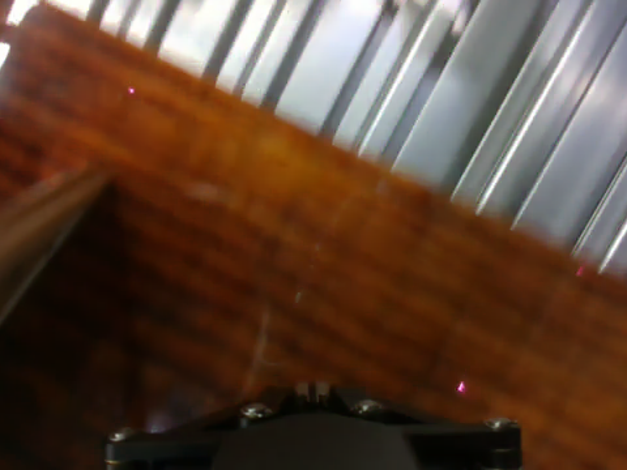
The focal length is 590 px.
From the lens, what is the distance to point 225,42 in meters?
0.355

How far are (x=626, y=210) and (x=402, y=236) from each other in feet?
0.425

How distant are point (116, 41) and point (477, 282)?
26.2cm

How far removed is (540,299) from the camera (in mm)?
351

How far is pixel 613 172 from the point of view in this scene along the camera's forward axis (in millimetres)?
341

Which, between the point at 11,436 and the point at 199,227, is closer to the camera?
the point at 199,227

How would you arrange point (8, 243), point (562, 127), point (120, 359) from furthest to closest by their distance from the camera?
point (120, 359)
point (562, 127)
point (8, 243)

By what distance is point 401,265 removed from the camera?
35.6cm

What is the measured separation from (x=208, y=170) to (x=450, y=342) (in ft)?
0.594

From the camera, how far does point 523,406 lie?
1.173 ft

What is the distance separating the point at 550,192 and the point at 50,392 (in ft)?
1.098

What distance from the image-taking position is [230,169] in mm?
360

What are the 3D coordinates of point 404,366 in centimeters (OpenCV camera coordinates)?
(5.6, 8.0, 36.2)

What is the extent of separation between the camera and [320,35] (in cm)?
35.0

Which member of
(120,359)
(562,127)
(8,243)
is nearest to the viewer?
(8,243)

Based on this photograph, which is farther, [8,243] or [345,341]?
[345,341]

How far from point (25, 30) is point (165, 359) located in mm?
220

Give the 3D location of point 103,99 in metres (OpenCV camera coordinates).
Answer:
(-0.128, -0.083, 0.363)

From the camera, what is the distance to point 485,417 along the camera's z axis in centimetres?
36.0

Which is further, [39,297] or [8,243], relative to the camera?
[39,297]

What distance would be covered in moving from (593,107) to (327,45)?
0.159 metres

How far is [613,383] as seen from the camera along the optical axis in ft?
1.154

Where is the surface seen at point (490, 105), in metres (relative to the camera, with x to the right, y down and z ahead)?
(0.104, -0.076, 0.344)
